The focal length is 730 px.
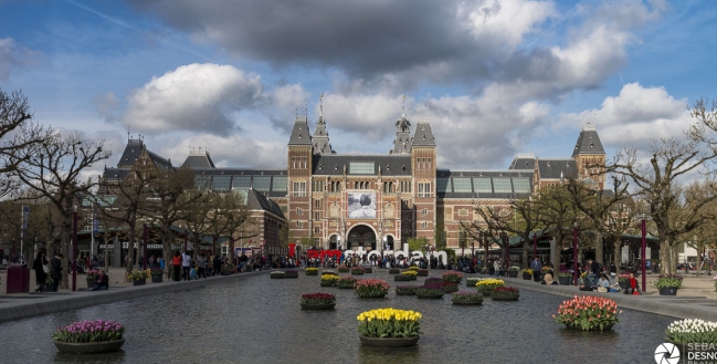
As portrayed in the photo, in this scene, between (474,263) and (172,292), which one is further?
(474,263)

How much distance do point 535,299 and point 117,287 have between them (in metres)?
18.8

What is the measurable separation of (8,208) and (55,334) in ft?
195

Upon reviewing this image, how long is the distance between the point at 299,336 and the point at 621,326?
8303 mm

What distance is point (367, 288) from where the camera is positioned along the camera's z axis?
2878cm

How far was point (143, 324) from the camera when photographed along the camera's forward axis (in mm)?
19217

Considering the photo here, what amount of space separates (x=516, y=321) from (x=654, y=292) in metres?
14.2

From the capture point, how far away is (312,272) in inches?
2251

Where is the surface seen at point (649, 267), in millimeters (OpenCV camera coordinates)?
(31536, 9234, 78829)

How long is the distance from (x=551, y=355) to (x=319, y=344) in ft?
15.4

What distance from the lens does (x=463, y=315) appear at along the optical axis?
21.7m

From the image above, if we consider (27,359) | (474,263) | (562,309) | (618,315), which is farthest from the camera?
(474,263)

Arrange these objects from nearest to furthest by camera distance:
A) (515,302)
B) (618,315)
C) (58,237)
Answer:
1. (618,315)
2. (515,302)
3. (58,237)

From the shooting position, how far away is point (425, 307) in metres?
24.9

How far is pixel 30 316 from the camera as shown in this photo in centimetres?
2097

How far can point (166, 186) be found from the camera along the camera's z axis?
2112 inches

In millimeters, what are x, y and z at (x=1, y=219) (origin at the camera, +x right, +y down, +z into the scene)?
(-29508, 3106, 60745)

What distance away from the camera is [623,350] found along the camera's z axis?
46.9ft

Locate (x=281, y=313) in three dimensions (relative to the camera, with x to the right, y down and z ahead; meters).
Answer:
(-2.37, 4.03, 22.44)

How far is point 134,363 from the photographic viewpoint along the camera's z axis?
12.9 m

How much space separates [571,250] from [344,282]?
34.9 meters

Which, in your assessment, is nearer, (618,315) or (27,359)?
(27,359)
